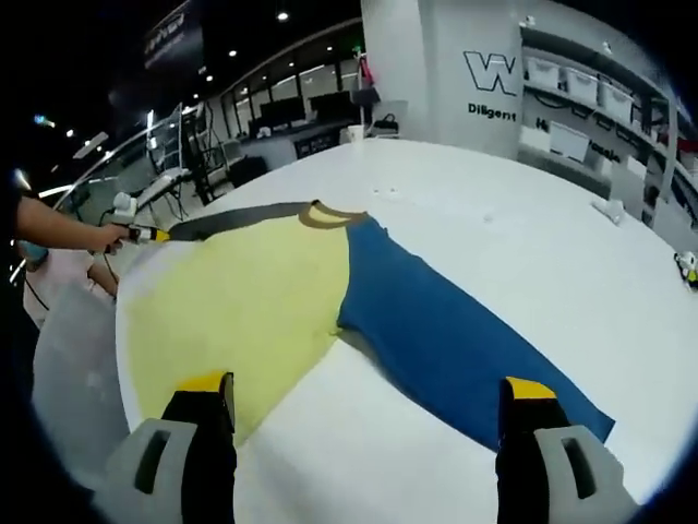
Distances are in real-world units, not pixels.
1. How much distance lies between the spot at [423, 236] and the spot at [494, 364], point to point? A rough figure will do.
About 21 centimetres
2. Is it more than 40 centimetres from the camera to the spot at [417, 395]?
No
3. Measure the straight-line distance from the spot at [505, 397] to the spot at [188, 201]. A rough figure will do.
About 472 centimetres
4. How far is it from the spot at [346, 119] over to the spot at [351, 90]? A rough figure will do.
About 38 centimetres
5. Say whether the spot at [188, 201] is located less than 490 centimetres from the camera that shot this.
Yes
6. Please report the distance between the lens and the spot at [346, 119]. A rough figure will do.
About 221 centimetres
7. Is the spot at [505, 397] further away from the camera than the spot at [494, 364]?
No
